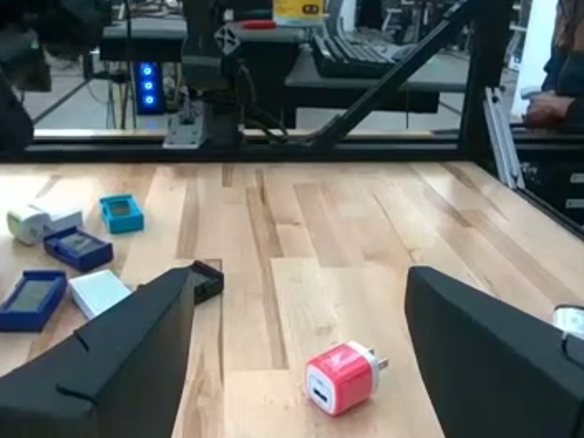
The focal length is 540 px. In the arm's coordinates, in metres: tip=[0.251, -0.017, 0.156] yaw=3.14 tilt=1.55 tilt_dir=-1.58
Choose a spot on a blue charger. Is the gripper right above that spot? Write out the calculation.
Blue charger: pixel (22, 314)
Where the gripper would land: below the image
Error right in the image ~ -0.175 m
Error up in the image ~ 0.231 m
Image right, in the arm's axes = (cos(yaw), sin(yaw)) = (cos(3.14), sin(3.14)) = (-1.000, 0.002)
Image up, in the arm's axes = (-sin(yaw), cos(yaw)) = (-0.002, -1.000)
Move = error right * image right + error up * image up = -0.175 * (-1.000, 0.002) + 0.231 * (-0.002, -1.000) = (0.175, -0.231) m
New position = tip + move = (0.251, -0.017) + (0.175, -0.231) = (0.426, -0.248) m
Distance to move = sqrt(0.175**2 + (-0.231)**2) = 0.290 m
Lined up (within 0.02 m)? 0.290 >= 0.02, so no
